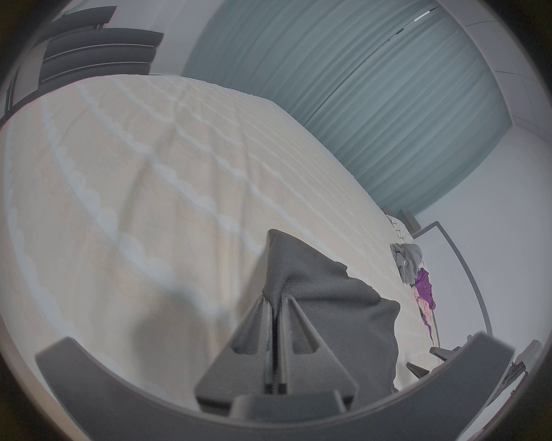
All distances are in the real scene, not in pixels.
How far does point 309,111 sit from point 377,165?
2.854 ft

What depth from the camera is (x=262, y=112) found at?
20.55 inches

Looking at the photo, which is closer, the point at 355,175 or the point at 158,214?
the point at 158,214

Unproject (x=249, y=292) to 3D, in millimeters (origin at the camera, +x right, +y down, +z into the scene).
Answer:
(-22, 62, 120)

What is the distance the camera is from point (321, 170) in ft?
1.636

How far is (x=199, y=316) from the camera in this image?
0.281ft

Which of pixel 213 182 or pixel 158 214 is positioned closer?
pixel 158 214

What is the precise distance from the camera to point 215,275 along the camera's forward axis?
110 mm

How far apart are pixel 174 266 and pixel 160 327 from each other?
0.044m

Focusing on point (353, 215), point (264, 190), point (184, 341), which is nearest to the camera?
point (184, 341)

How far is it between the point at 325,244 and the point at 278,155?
22.0cm

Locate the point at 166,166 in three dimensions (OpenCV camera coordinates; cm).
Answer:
(-11.3, -5.6, 12.9)

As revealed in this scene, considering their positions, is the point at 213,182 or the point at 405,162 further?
the point at 405,162

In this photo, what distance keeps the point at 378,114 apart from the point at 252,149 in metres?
1.500

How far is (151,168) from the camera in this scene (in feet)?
0.380

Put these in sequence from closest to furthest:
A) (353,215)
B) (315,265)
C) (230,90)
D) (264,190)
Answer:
(315,265) → (264,190) → (353,215) → (230,90)

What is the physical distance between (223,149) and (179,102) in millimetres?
155

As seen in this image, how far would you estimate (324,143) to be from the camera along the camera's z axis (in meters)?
1.328

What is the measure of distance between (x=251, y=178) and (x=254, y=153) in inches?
3.14

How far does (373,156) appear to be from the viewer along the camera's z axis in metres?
1.262

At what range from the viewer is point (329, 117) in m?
1.172

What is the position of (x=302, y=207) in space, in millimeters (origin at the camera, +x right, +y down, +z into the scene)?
(48, -23, 256)

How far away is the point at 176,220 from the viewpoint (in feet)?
0.369
